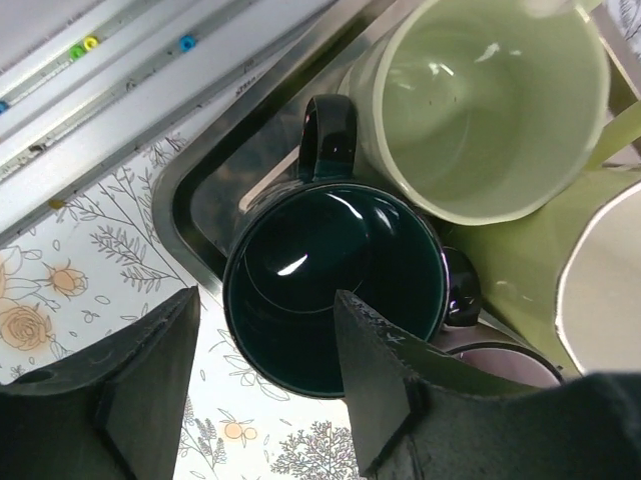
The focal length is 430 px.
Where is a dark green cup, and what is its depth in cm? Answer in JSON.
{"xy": [336, 237], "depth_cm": 18.9}
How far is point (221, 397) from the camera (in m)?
0.27
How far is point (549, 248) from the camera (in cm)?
14.8
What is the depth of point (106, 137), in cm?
24.2
